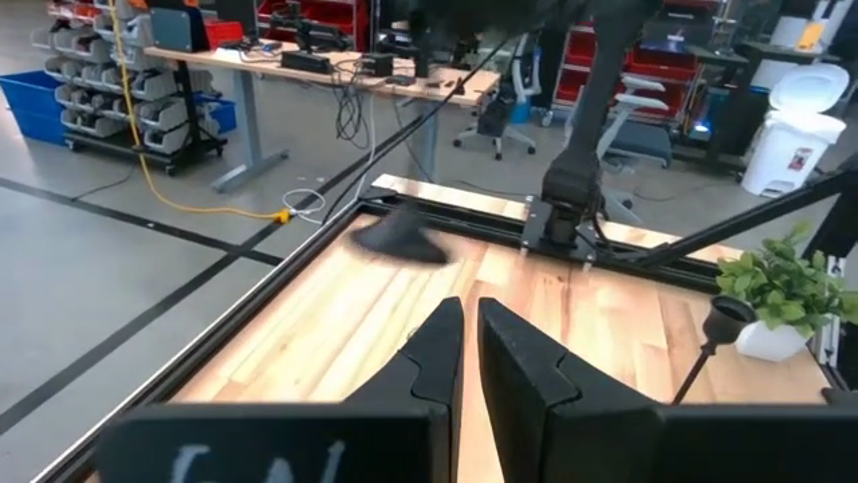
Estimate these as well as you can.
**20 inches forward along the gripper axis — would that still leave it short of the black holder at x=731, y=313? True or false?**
false

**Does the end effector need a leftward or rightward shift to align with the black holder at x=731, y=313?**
right

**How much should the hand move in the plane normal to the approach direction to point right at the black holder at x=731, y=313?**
right 8.4 inches, down 4.0 inches

